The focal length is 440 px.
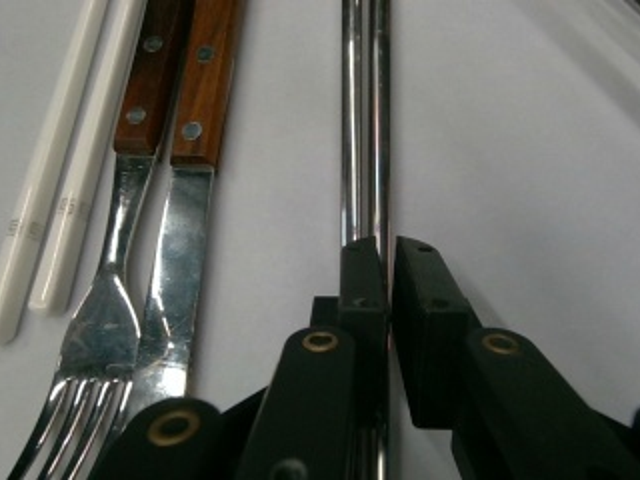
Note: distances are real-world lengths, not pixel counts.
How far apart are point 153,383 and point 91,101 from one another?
0.304ft

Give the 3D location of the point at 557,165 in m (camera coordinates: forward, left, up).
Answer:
(0.121, -0.068, 0.022)

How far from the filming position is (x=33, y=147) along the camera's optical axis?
144 mm

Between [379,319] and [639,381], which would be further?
[639,381]

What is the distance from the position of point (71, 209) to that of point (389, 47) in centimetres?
10.8

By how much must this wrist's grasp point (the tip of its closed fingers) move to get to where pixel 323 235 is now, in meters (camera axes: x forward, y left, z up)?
(0.011, 0.014, 0.008)

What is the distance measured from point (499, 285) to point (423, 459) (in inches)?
1.94

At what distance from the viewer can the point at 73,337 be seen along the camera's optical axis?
0.118 m

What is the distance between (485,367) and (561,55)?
0.118 meters

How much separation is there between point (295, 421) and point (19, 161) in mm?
139

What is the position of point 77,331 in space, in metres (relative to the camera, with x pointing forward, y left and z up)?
(0.119, 0.065, -0.024)

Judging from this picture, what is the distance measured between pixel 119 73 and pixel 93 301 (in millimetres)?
78

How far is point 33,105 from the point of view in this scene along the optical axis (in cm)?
15.0

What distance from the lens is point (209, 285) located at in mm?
122

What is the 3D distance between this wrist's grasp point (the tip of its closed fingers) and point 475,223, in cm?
3.2

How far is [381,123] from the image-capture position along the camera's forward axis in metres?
0.124

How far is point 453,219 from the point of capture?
120 mm

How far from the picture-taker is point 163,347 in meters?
0.115

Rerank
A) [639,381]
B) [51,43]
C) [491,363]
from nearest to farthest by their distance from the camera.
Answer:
[491,363] → [639,381] → [51,43]

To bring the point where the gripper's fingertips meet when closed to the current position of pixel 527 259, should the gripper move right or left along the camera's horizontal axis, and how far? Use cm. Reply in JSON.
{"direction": "right", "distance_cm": 4.1}

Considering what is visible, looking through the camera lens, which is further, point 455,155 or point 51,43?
point 51,43

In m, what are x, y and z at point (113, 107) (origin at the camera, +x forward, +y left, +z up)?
(0.144, 0.067, 0.043)

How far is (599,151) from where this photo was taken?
0.122 m

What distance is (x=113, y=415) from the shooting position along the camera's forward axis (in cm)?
11.1

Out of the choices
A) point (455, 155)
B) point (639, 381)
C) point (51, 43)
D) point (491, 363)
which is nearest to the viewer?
point (491, 363)

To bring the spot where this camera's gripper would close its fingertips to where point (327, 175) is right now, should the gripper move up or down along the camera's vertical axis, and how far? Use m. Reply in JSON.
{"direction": "up", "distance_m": 0.025}
